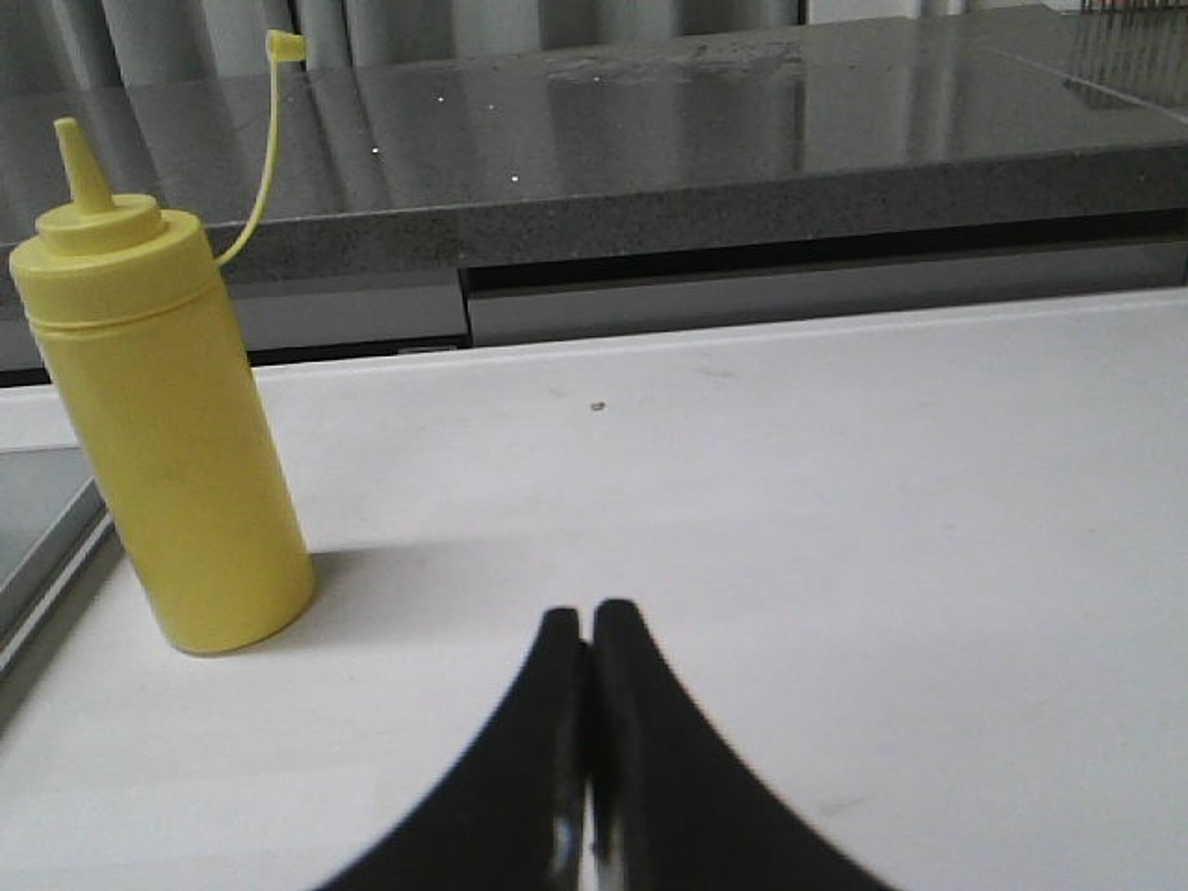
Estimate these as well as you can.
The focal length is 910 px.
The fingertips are 6.5 in off the tabletop.
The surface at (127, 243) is 6.4 in above the tabletop.
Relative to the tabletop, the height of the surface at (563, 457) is 0.0 in.
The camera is 9.9 in above the tabletop.
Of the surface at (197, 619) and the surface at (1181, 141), the surface at (197, 619) is lower.
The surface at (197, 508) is 2.6 in above the tabletop.
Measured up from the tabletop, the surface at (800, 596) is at 0.0 in.
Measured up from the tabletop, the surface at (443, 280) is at 1.8 in.
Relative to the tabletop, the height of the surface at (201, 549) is 1.9 in.
